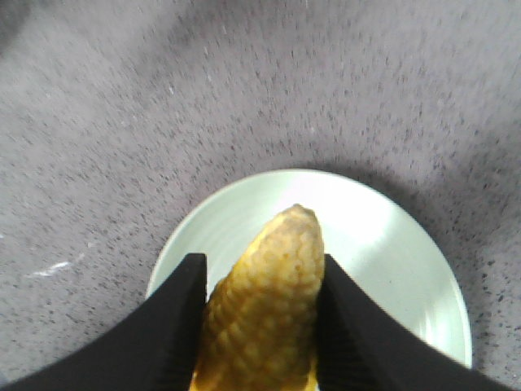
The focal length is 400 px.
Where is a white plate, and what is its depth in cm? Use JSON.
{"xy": [375, 240], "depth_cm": 26.0}
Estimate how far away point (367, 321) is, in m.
0.083
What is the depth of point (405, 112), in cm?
28.2
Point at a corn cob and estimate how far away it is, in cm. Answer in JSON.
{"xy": [257, 342], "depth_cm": 9.7}
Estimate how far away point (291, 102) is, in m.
0.303
